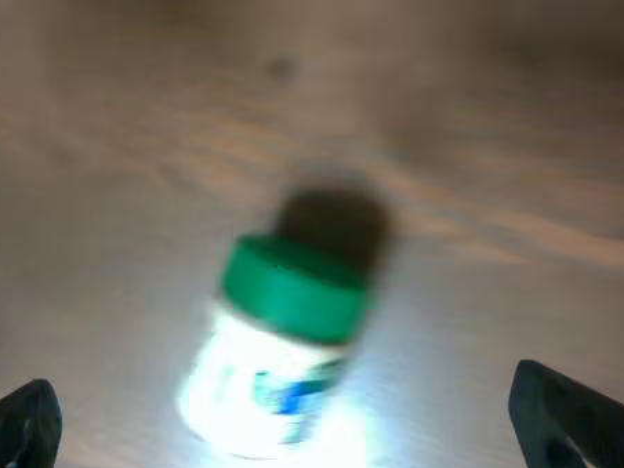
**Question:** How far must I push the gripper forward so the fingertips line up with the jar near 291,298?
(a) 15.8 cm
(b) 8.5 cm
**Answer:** (b) 8.5 cm

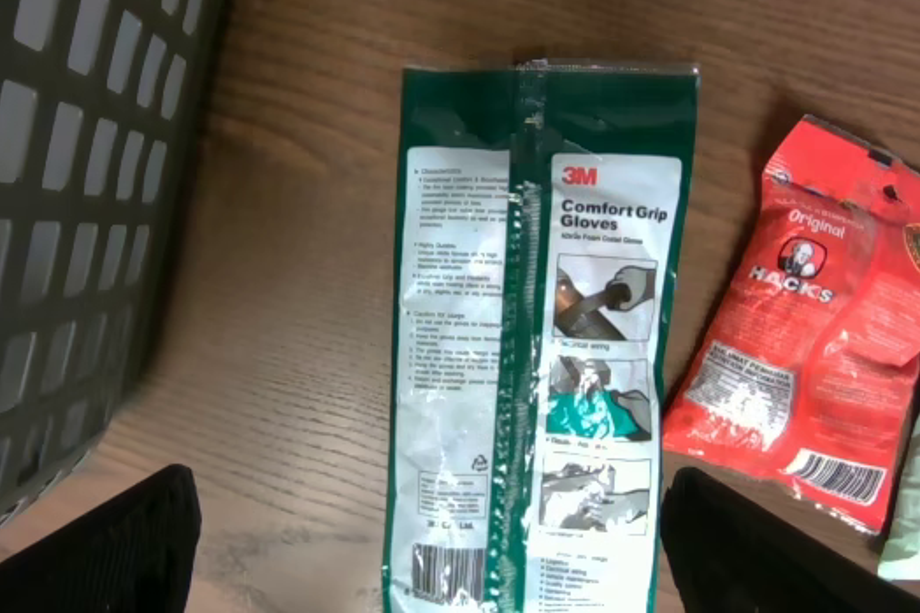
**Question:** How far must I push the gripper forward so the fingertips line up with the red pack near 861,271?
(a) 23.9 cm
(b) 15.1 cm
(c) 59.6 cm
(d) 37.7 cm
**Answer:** (b) 15.1 cm

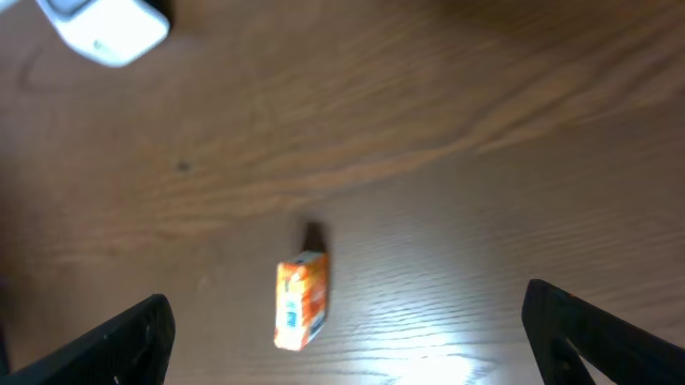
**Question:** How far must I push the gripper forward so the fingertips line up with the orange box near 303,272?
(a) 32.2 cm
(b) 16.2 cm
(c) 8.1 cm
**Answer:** (b) 16.2 cm

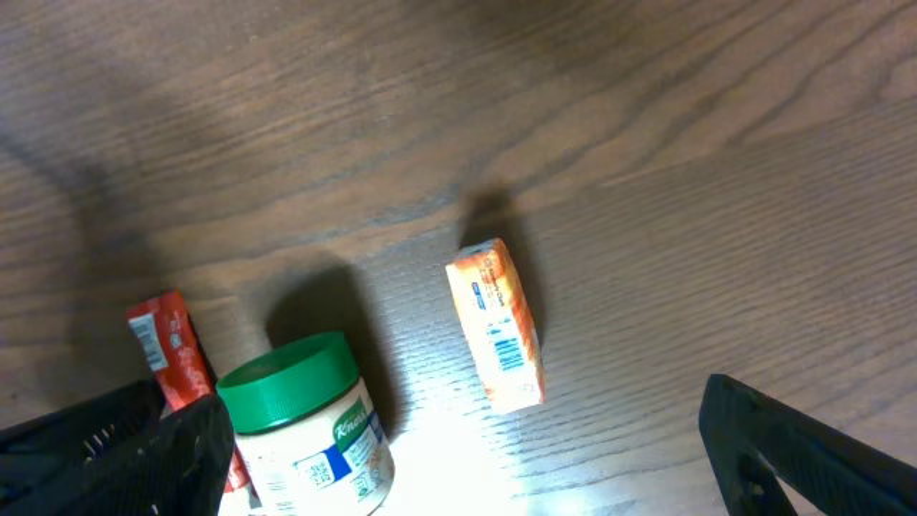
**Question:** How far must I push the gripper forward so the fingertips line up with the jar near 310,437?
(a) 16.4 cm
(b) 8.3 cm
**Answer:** (b) 8.3 cm

